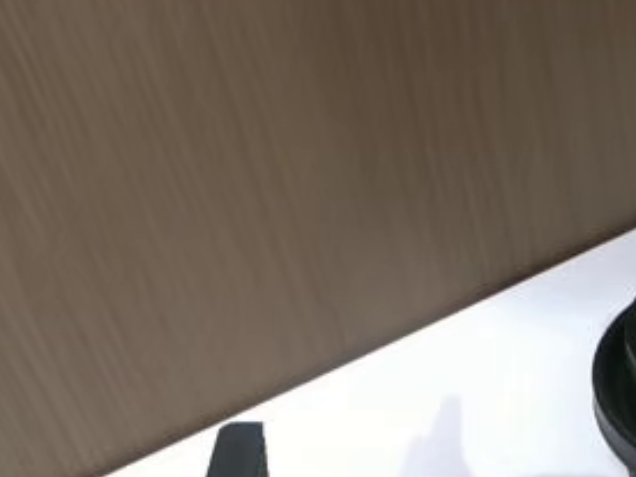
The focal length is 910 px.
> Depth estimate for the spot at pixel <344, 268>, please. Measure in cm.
Approximately 40.4 cm
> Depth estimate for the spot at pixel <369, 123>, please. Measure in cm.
Approximately 38.4 cm
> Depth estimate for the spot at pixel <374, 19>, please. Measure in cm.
Approximately 36.8 cm
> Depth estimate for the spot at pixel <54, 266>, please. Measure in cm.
Approximately 35.8 cm
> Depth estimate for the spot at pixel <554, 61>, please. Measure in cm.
Approximately 40.4 cm
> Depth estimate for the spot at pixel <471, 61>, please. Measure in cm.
Approximately 39.0 cm
